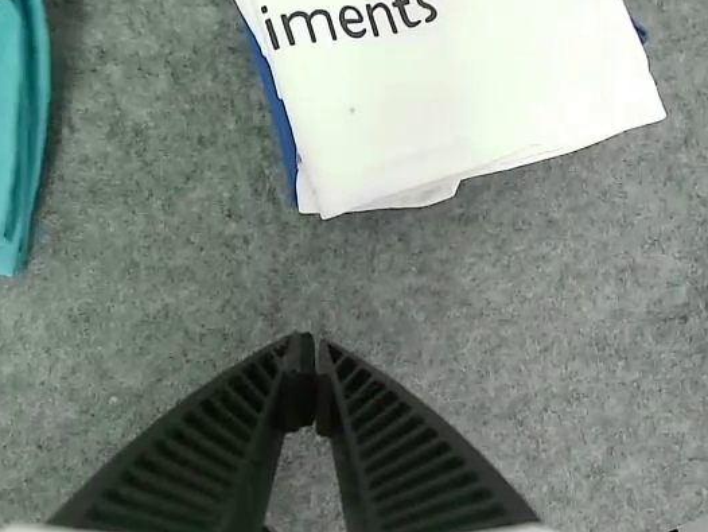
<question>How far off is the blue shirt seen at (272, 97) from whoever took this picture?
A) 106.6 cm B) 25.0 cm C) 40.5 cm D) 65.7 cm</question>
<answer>B) 25.0 cm</answer>
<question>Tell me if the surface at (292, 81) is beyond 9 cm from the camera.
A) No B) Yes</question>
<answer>B) Yes</answer>
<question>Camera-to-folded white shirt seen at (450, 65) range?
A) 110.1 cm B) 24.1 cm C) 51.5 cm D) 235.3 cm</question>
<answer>B) 24.1 cm</answer>
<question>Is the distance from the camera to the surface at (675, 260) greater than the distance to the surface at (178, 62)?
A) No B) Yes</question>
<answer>B) Yes</answer>
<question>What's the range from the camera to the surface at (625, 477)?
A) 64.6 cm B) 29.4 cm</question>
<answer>B) 29.4 cm</answer>
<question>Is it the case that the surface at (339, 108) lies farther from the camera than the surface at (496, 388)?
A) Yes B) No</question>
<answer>B) No</answer>
